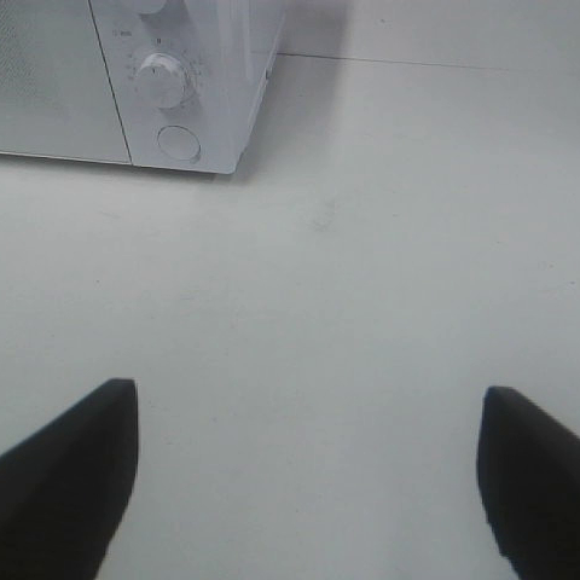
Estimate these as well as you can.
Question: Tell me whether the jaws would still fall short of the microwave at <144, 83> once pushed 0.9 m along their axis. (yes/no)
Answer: No.

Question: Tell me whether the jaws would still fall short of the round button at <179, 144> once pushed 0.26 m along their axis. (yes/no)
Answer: Yes.

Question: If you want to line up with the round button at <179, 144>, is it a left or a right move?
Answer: Left.

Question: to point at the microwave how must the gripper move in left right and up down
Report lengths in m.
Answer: Left by 0.120 m, up by 0.039 m.

